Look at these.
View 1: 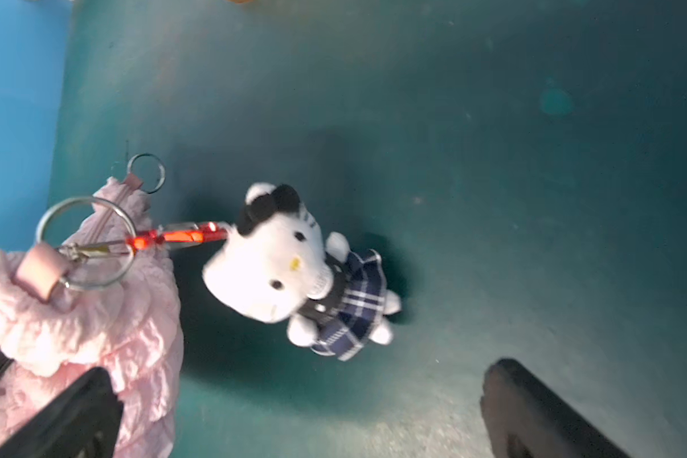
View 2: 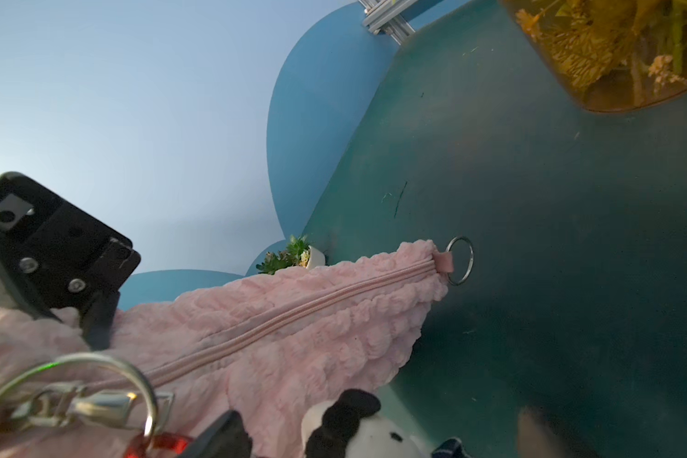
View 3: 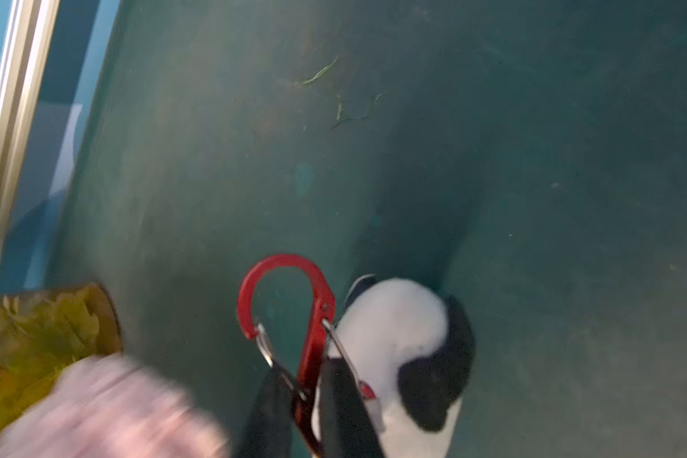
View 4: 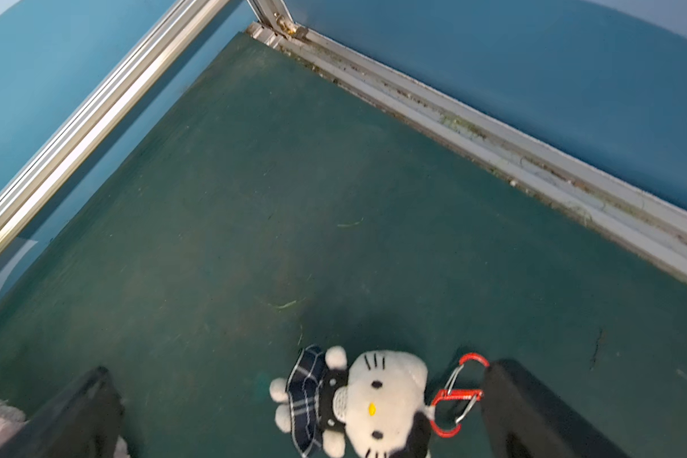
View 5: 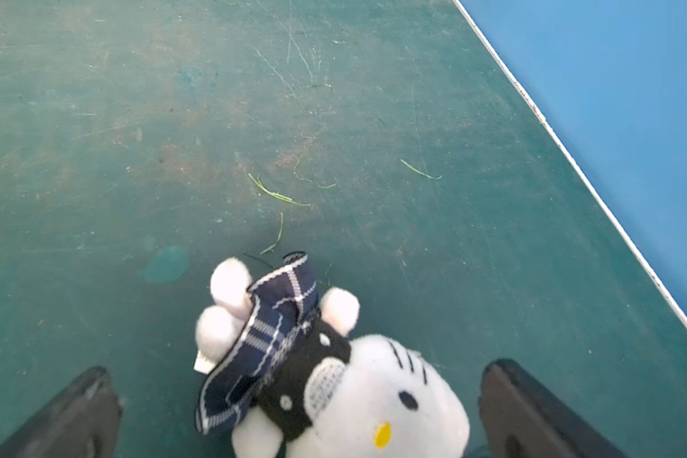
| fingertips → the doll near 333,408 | 32 millimetres |
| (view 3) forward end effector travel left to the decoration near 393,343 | 57 millimetres |
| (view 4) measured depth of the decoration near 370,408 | 237 millimetres |
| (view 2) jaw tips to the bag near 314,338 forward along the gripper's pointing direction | 87 millimetres |
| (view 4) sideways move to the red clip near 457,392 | 104 millimetres to the right |
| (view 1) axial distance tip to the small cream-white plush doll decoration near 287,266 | 88 millimetres |
